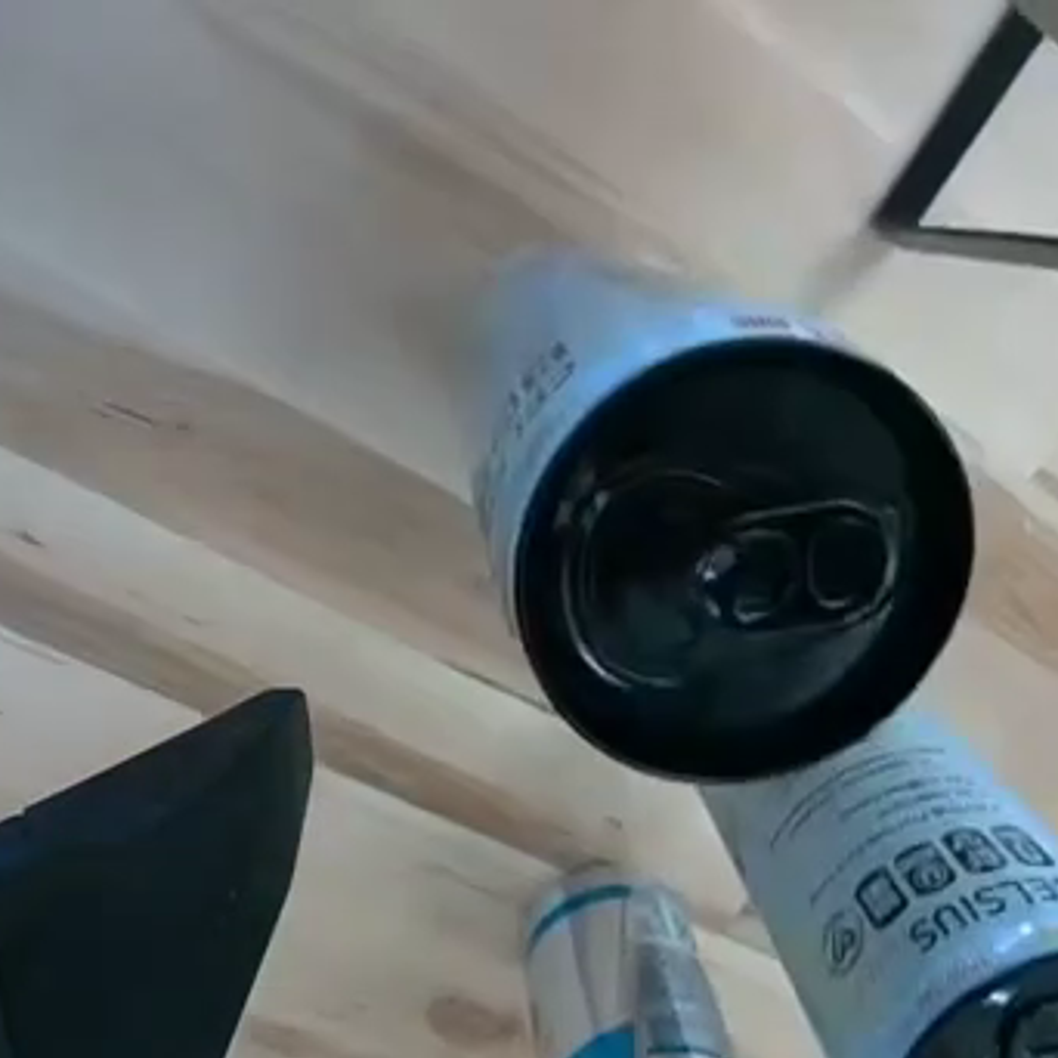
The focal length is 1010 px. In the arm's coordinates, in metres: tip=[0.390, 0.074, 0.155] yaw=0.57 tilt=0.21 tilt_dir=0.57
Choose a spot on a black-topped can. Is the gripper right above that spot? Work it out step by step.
Black-topped can: pixel (725, 508)
Going straight down, the gripper lands at: (667, 690)
Error right in the picture ≈ 0.007 m
Error up in the picture ≈ 0.022 m
Picture right, in the arm's axes = (cos(yaw), sin(yaw)) = (cos(0.57), sin(0.57)) = (0.842, 0.540)
Picture up, in the arm's axes = (-sin(yaw), cos(yaw)) = (-0.540, 0.842)
Move = error right · picture right + error up · picture up = 0.007 · (0.842, 0.540) + 0.022 · (-0.540, 0.842) = (-0.006, 0.022) m
Target = tip + move = (0.390, 0.074) + (-0.006, 0.022) = (0.384, 0.096) m
Distance to move = √((-0.006)² + 0.022²) = 0.023 m
Lined up (within 0.02 m)? 0.023 ≥ 0.02, so no
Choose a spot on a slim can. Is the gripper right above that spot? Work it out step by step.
Slim can: pixel (635, 1053)
Going straight down, the gripper lands at: (667, 690)
Error right in the picture ≈ 0.017 m (measured in the arm's xy plane; from this camera angle, the point appears left of the landing spot)
Error up in the picture ≈ -0.143 m
Picture right, in the arm's axes = (cos(yaw), sin(yaw)) = (cos(0.57), sin(0.57)) = (0.842, 0.540)
Picture up, in the arm's axes = (-sin(yaw), cos(yaw)) = (-0.540, 0.842)
Move = error right · picture right + error up · picture up = 0.017 · (0.842, 0.540) + (-0.143) · (-0.540, 0.842) = (0.092, -0.111) m
Target = tip + move = (0.390, 0.074) + (0.092, -0.111) = (0.482, -0.037) m
Distance to move = √(0.092² + (-0.111)²) = 0.144 m
Lined up (within 0.02 m)? 0.144 ≥ 0.02, so no
